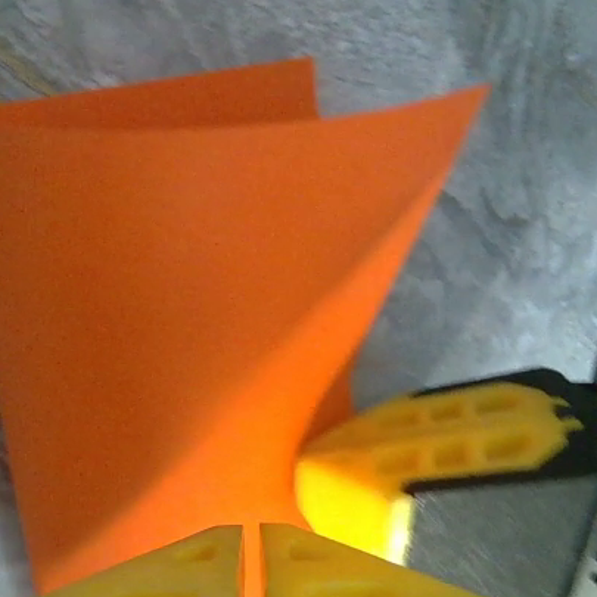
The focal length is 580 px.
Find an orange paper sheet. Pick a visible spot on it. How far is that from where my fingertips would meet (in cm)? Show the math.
Where the fingertips would meet: pixel (248, 554), depth ≈ 9.3 cm
Orange paper sheet: pixel (192, 243), depth ≈ 10.8 cm
Forward = object depth − fingertip depth = 10.8 − 9.3 = 1.5 cm
Right of the fingertips ≈ -1.0 cm
Down from the fingertips ≈ -5.2 cm
Distance = √(forward² + right² + down²) = √(1.5² + (-1.0)² + (-5.2)²) = 5.5 cm
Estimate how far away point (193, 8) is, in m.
0.108
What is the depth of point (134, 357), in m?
0.108
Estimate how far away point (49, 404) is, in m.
0.101
